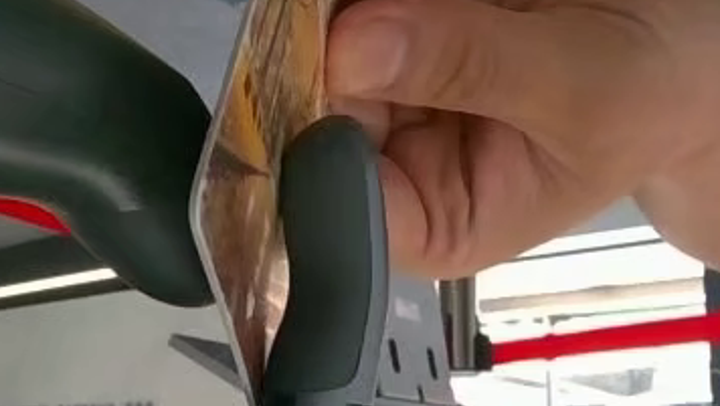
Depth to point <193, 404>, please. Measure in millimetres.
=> ~3000 mm
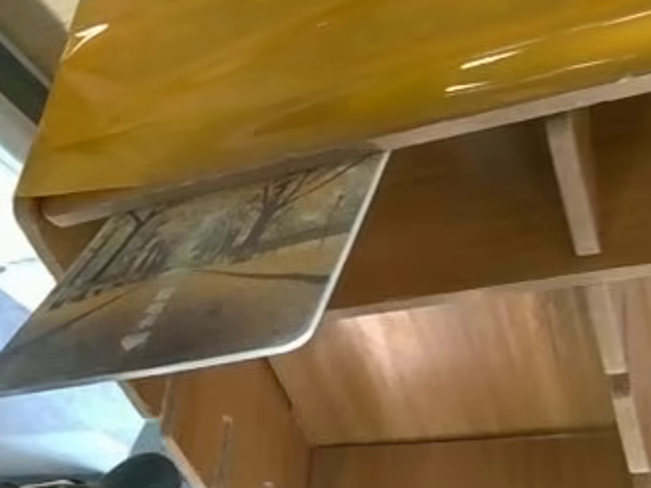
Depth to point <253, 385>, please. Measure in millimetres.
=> ~228 mm
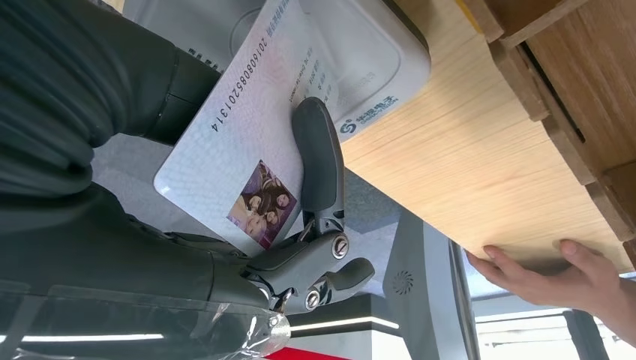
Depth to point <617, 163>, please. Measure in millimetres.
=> ~128 mm
